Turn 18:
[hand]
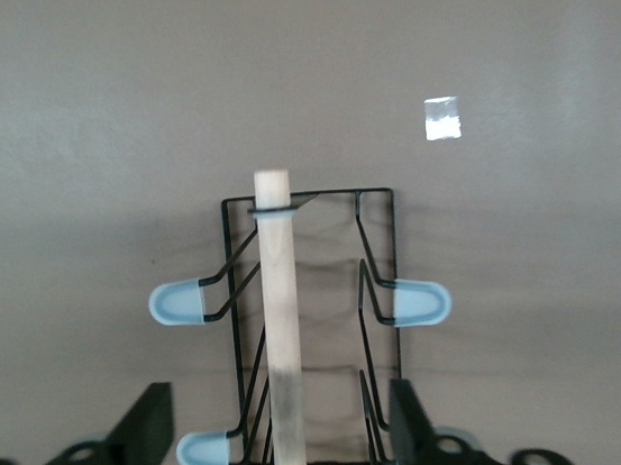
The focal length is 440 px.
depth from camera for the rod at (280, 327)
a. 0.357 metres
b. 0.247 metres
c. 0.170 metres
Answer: c
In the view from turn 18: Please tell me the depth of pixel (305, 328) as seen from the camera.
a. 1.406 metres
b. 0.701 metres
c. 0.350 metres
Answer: c
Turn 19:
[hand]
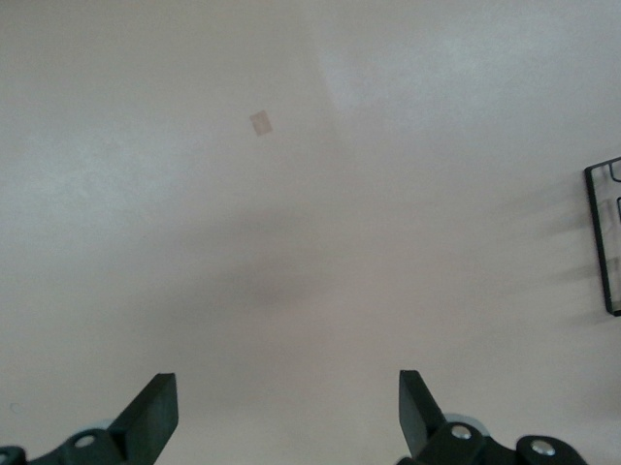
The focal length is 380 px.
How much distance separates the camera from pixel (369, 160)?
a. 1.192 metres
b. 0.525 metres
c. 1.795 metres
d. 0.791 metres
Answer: b
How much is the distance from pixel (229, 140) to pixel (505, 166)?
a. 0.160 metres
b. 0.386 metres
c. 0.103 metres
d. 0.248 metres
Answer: b
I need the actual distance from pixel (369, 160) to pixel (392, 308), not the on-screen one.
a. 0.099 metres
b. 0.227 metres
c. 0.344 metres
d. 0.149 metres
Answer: b
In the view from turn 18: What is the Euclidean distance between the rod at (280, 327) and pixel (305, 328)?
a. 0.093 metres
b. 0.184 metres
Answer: b
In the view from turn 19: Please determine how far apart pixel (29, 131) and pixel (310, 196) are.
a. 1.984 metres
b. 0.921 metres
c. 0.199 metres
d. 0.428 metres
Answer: d
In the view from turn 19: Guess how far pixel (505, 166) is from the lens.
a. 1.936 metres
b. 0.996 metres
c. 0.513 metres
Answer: c
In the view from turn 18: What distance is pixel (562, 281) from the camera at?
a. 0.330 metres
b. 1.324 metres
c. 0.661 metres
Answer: a
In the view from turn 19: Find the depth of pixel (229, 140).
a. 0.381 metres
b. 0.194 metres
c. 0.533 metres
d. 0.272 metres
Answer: c
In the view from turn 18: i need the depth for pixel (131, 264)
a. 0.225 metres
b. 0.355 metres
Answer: b
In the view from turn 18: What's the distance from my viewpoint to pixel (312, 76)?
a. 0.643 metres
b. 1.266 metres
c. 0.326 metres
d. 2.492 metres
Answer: c
